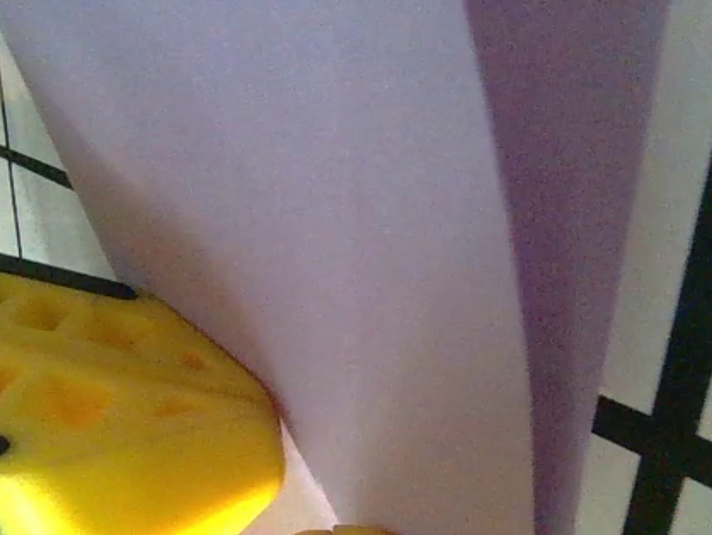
distance camera the paper located at (319, 157) -> about 0.078 m
Looking at this photo, what's the depth of the spot at pixel (324, 360)? -> about 0.084 m
Is the spot at pixel (147, 99) nearer than 0.2 m to the camera or not? -> yes
Report the depth value at the spot at pixel (551, 203). -> about 0.056 m
camera to the spot at pixel (625, 140) distance pls -> about 0.051 m
What is the depth value of the spot at pixel (242, 476)? -> about 0.088 m
What distance separates the spot at pixel (363, 198) from the camera? -> about 0.073 m
